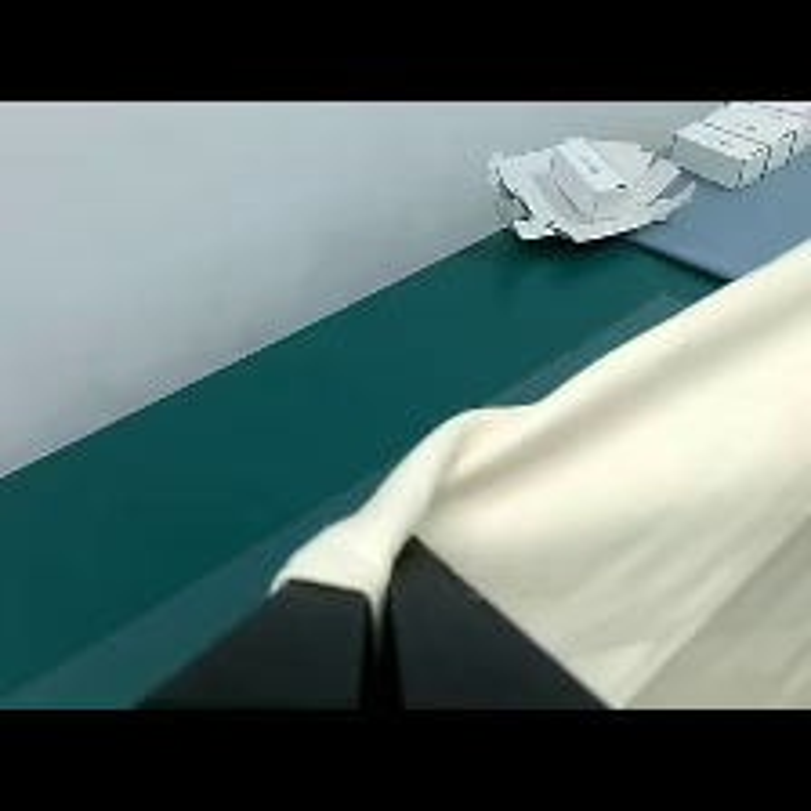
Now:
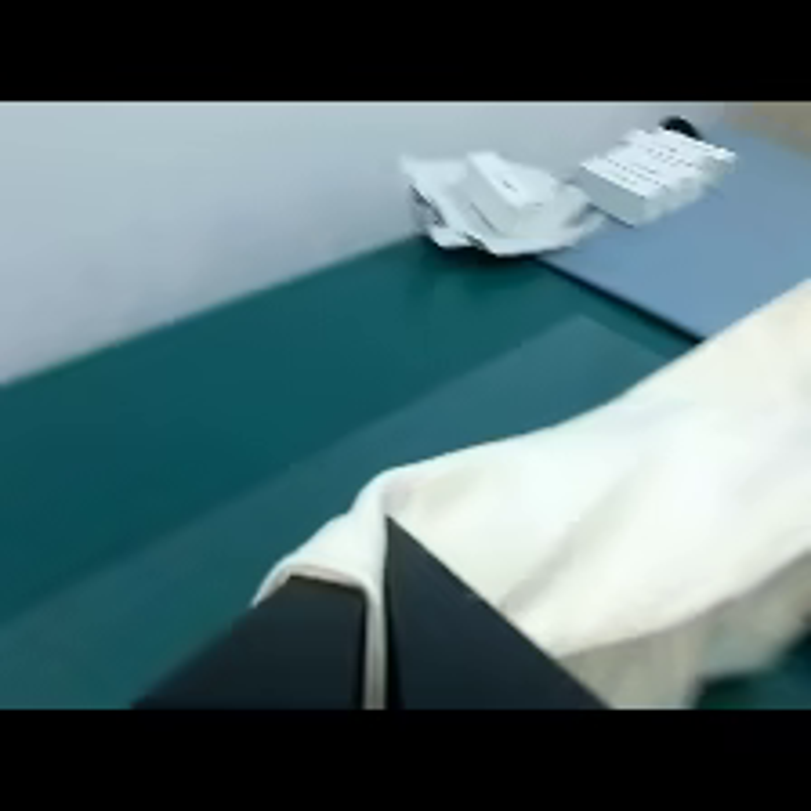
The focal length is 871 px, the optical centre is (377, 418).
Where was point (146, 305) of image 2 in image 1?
[251, 328]
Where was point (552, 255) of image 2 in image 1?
[641, 233]
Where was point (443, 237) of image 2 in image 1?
[527, 229]
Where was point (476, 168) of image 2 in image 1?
[561, 155]
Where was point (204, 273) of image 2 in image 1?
[302, 291]
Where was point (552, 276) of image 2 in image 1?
[642, 256]
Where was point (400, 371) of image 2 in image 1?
[484, 373]
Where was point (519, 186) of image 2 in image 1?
[604, 168]
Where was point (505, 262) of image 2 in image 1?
[592, 247]
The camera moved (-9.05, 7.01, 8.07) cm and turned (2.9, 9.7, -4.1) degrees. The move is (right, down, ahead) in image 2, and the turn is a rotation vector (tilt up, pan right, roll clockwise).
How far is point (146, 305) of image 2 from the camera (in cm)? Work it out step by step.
In image 1: (251, 328)
Lens distortion: small
Without the rotation = (251, 328) rotated by (-2.9, -9.7, 4.1) degrees = (102, 355)
Shift in y = 355 - 305 = 50 px
Pixels from centre = 355 - 418 = -63 px
Depth = (focal length * move down - pixels from centre * move ahead) / shift = (871 * 7.01 - (-63) * 8.07) / 50 = (6105.71 - (-508.41)) / 50 = 6614.12 / 50 = 132.3 cm
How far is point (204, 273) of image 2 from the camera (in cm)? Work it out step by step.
In image 1: (302, 291)
Lens distortion: small
Without the rotation = (302, 291) rotated by (-2.9, -9.7, 4.1) degrees = (159, 322)
Shift in y = 322 - 273 = 49 px
Pixels from centre = 322 - 418 = -96 px
Depth = (focal length * move down - pixels from centre * move ahead) / shift = (871 * 7.01 - (-96) * 8.07) / 49 = (6105.71 - (-774.72)) / 49 = 6880.43 / 49 = 140.4 cm
